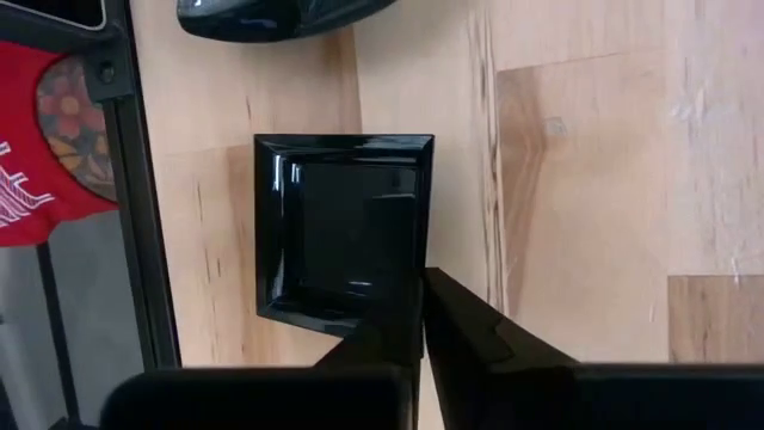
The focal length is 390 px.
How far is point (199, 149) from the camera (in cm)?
15.0
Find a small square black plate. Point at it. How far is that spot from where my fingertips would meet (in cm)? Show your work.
Where the fingertips would meet: pixel (424, 281), depth ≈ 10.9 cm
Small square black plate: pixel (340, 184), depth ≈ 12.4 cm
Ahead = object depth − fingertip depth = 12.4 − 10.9 = 1.5 cm
Right of the fingertips ≈ -2.5 cm
Down from the fingertips ≈ -2.8 cm
Total distance = √(ahead² + right² + down²) = √(1.5² + (-2.5)² + (-2.8)²) = 4.0 cm
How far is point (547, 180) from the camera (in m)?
0.114
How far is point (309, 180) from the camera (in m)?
0.126
